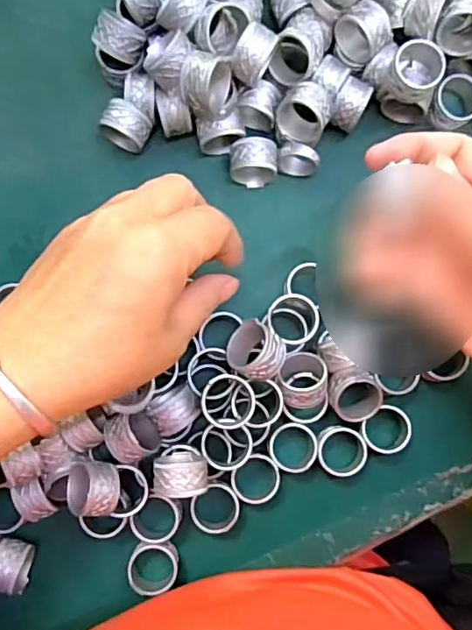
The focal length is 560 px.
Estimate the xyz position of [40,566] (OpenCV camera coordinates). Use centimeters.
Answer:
(-11.3, 14.6, 30.9)

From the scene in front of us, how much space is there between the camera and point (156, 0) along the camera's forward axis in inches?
12.54

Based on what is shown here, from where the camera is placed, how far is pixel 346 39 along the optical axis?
337 mm

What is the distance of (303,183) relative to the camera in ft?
1.135

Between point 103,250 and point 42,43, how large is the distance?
20.3cm

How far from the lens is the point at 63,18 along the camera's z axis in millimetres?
351

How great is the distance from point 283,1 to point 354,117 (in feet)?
0.256

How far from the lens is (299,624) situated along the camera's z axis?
24.7 centimetres

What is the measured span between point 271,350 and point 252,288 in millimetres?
66

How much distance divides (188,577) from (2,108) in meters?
0.297

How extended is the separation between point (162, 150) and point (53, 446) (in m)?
0.182

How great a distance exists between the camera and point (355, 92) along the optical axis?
1.074 ft

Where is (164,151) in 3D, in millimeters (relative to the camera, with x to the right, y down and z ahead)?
(-43, -95, 342)

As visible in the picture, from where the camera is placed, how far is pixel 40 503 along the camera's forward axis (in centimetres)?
28.9

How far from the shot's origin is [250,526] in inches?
12.55

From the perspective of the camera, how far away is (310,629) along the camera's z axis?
241 mm

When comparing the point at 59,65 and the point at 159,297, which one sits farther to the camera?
the point at 59,65

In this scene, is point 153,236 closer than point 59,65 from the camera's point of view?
Yes

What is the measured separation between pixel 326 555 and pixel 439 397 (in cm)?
11.4

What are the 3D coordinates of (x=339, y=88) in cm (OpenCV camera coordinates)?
(5.7, -12.5, 32.7)
